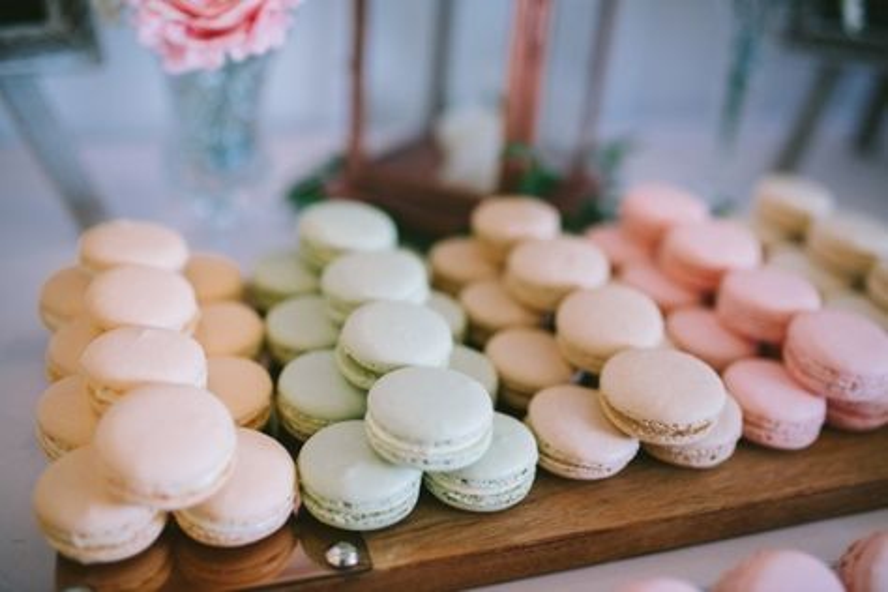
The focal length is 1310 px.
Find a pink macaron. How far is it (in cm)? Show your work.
Position in the image: (774, 405)
Endpoints: (731, 364), (814, 441)
Apparent span = sqrt((814 - 731)^2 + (441 - 364)^2) = 113 px
Real span ≈ 4.2 cm
Distance = focal length * real span / apparent span = 1310 * 4.2 / 113 = 48.7 cm
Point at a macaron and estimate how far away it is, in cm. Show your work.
Position in the image: (165, 446)
Endpoints: (98, 456), (236, 437)
Apparent span = sqrt((236 - 98)^2 + (456 - 437)^2) = 139 px
Real span ≈ 4.4 cm
Distance = focal length * real span / apparent span = 1310 * 4.4 / 139 = 41.5 cm
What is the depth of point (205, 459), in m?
0.415
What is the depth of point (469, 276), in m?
0.569
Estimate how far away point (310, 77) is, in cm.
71.3
